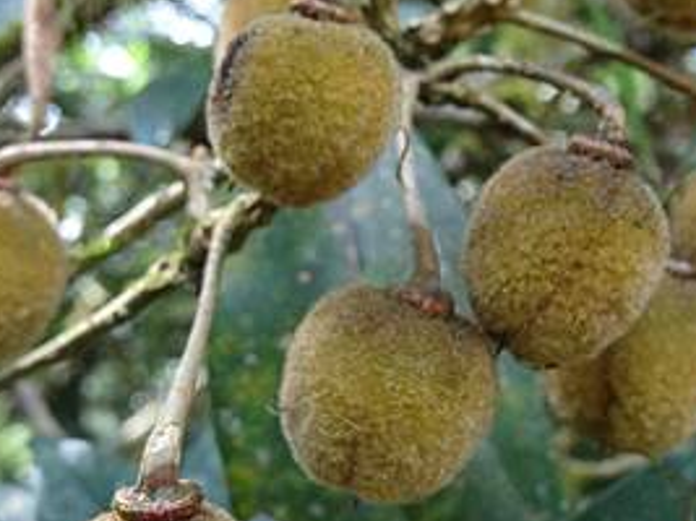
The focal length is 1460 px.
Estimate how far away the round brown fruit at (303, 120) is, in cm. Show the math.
Opposite edges: (206, 108), (401, 108)
Physical size ≈ 2.5 cm
Size in the image = 401 − 206 = 195 px
Depth = focal length × physical size / size in the image = 1460 × 2.5 / 195 = 18.7 cm
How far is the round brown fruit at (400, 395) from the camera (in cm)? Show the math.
Opposite edges: (387, 286), (387, 505)
Physical size ≈ 2.7 cm
Size in the image = 505 − 286 = 219 px
Depth = focal length × physical size / size in the image = 1460 × 2.7 / 219 = 18.0 cm
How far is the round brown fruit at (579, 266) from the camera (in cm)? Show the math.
Opposite edges: (566, 142), (566, 365)
Physical size ≈ 2.9 cm
Size in the image = 365 − 142 = 223 px
Depth = focal length × physical size / size in the image = 1460 × 2.9 / 223 = 19.0 cm
